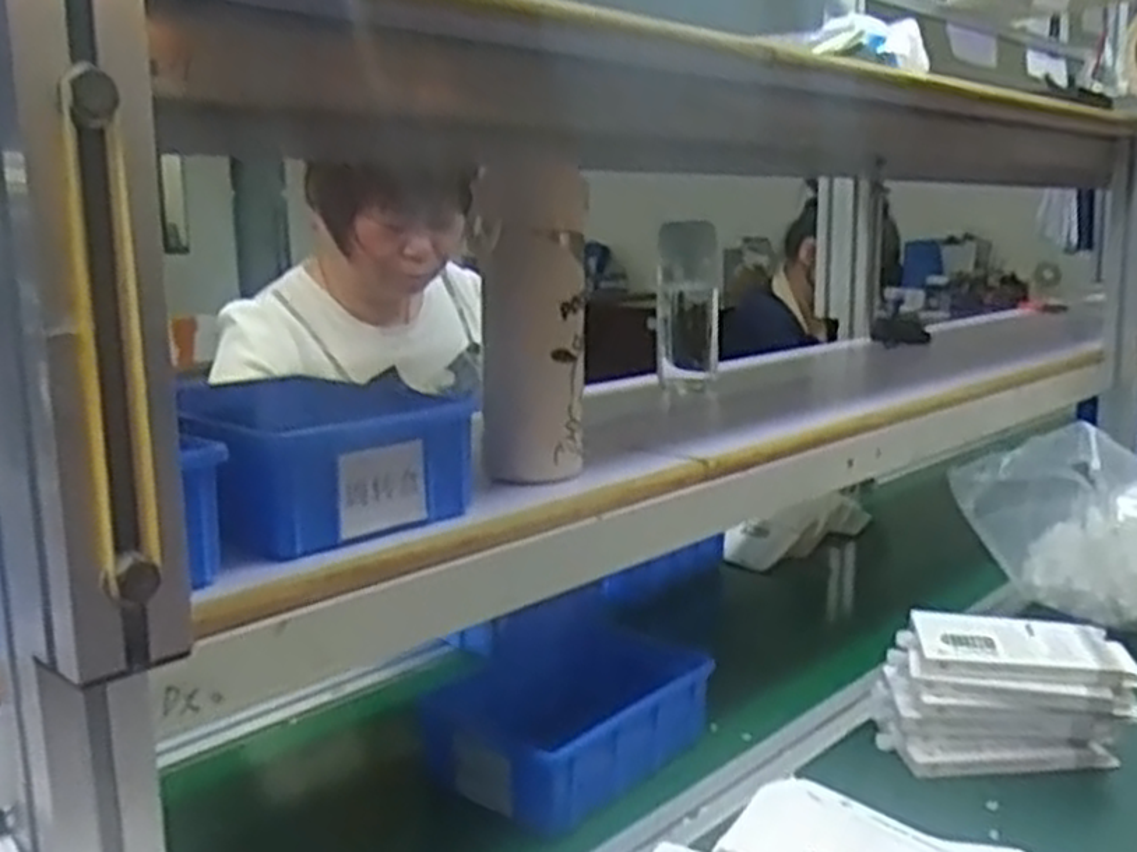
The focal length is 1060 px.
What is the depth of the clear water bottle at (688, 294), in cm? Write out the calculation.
Opposite edges: (690, 219), (690, 388)
True size: about 15.9 cm
Size in pixels = 388 - 219 = 169 px
Depth = focal length * true size / size in pixels = 1060 * 15.9 / 169 = 99.7 cm
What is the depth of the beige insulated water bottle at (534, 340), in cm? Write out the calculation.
Opposite edges: (528, 156), (528, 484)
True size: about 20.5 cm
Size in pixels = 484 - 156 = 328 px
Depth = focal length * true size / size in pixels = 1060 * 20.5 / 328 = 66.2 cm
